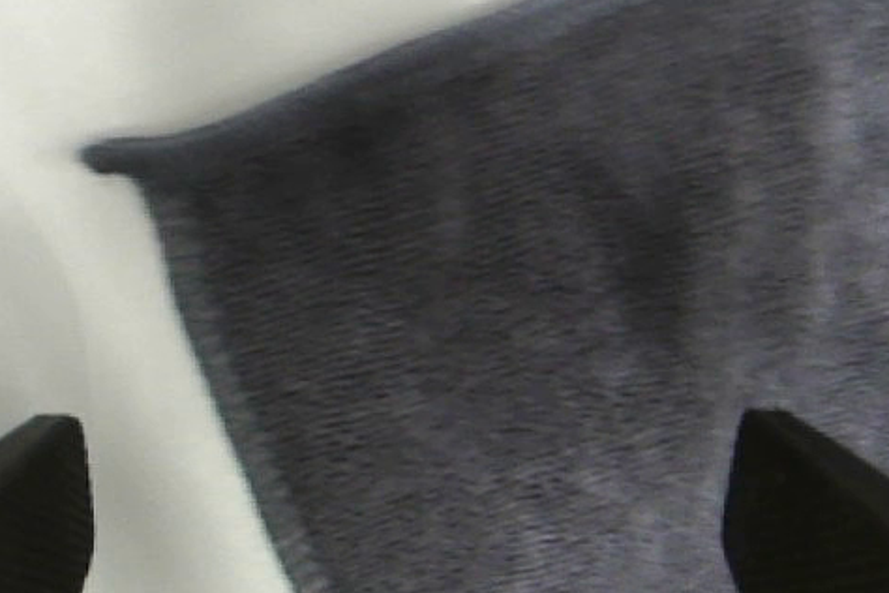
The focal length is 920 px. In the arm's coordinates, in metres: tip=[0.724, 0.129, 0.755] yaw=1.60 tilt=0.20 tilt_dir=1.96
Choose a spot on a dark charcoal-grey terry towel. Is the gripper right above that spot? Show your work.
Dark charcoal-grey terry towel: at (496, 276)
Spot straight below the gripper: (379, 398)
Offset right in the picture ~ 0.019 m
Offset up in the picture ~ 0.018 m
Picture right, in the arm's axes = (cos(yaw), sin(yaw)) = (cos(1.60), sin(1.60)) = (-0.029, 1.000)
Picture up, in the arm's axes = (-sin(yaw), cos(yaw)) = (-1.000, -0.029)
Move = offset right * picture right + offset up * picture up = 0.019 * (-0.029, 1.000) + 0.018 * (-1.000, -0.029) = (-0.019, 0.018) m
Target = tip + move = (0.724, 0.129) + (-0.019, 0.018) = (0.705, 0.147) m
Length of the move = sqrt((-0.019)**2 + 0.018**2) = 0.026 m
Lined up (within 0.02 m)? 0.026 >= 0.02, so no
